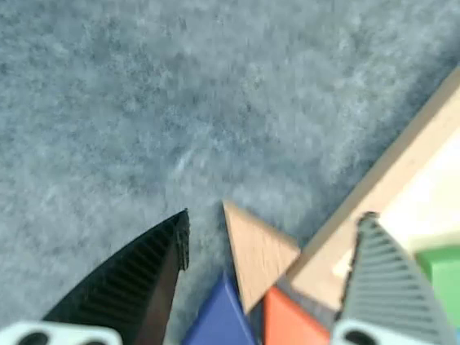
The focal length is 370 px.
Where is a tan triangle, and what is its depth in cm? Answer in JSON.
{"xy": [258, 251], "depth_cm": 13.0}
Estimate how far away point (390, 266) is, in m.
0.092
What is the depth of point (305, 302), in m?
0.151
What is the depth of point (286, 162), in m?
0.131
